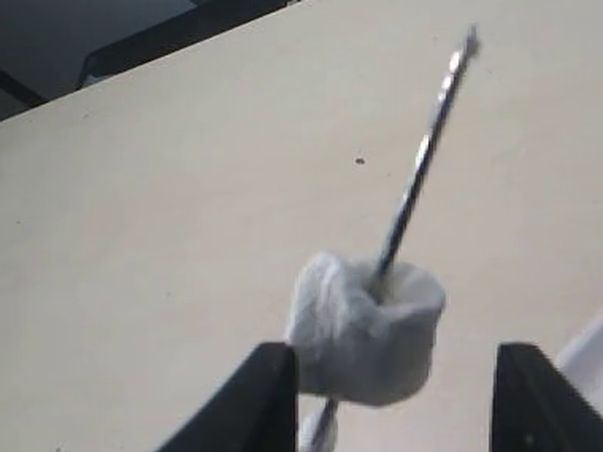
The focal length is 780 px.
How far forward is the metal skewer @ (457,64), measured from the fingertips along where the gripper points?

about 39.5 centimeters

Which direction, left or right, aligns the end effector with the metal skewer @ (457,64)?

right

